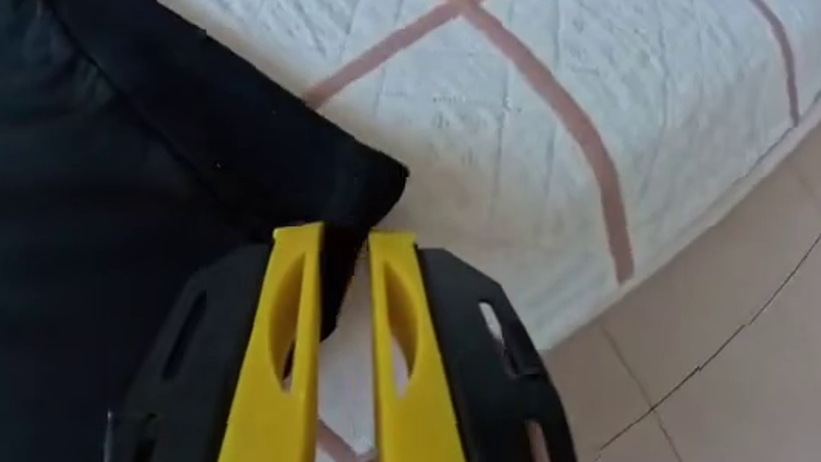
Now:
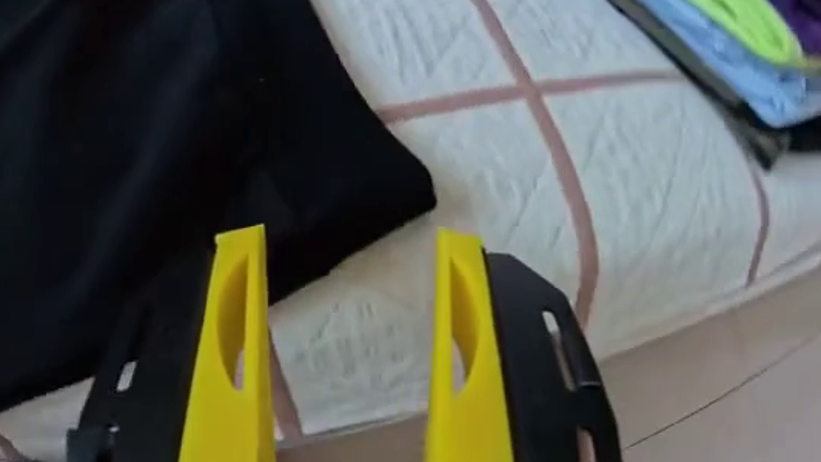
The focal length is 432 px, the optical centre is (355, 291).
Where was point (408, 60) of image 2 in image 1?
[322, 30]
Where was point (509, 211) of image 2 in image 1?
[485, 144]
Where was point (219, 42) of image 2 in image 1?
[130, 100]
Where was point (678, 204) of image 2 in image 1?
[680, 59]
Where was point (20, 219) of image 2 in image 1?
[15, 344]
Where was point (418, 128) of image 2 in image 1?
[352, 96]
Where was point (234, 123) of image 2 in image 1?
[165, 174]
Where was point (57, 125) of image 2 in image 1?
[17, 244]
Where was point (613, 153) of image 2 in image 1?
[583, 31]
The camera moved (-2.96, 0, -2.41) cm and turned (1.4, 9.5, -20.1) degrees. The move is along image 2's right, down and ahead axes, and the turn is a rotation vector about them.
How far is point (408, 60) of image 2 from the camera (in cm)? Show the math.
In image 1: (322, 30)
Lens distortion: too large to triangulate
Estimated depth ~ 19.6 cm
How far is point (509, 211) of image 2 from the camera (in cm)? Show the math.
In image 1: (485, 144)
Lens distortion: too large to triangulate
Estimated depth ~ 18.0 cm
